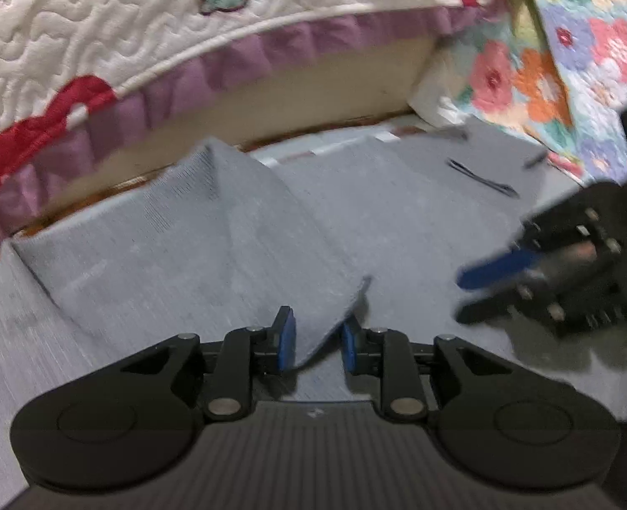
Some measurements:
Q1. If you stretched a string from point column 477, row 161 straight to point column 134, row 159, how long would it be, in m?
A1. ~0.395m.

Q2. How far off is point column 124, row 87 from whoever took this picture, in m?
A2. ~0.202m.

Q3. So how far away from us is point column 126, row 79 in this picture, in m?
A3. ~0.199m.

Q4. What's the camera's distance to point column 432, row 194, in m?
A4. ~0.268m.

